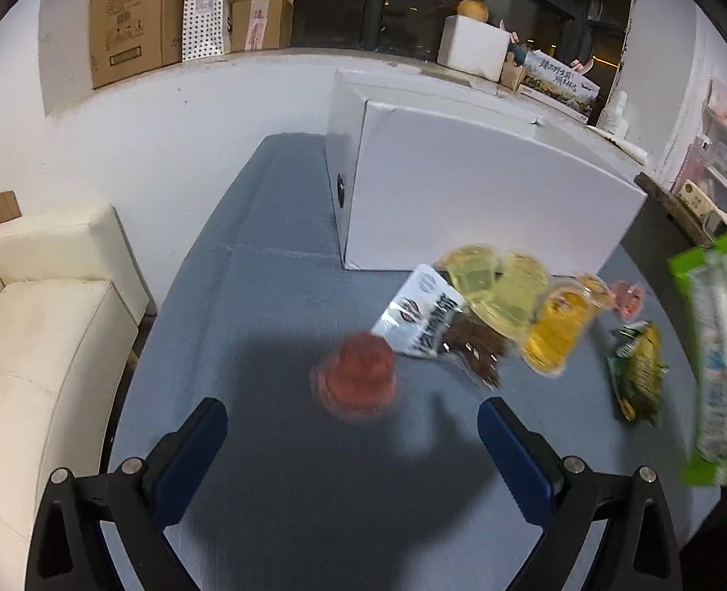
From where this photo was taken, how far away is pixel (604, 391)? Measure in cm.

Approximately 18 centimetres.

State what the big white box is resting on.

On the grey-blue table.

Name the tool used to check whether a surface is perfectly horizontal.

A spirit level is used to check whether a surface is horizontal.

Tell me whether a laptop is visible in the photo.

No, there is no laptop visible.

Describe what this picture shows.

A gripper's two fingers reach over a grey-blue table scattered with small, colourful wrapped items, with an open white box behind them and a cream seat to the left.

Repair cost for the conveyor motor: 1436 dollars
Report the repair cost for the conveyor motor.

The repair cost is 1436 dollars.

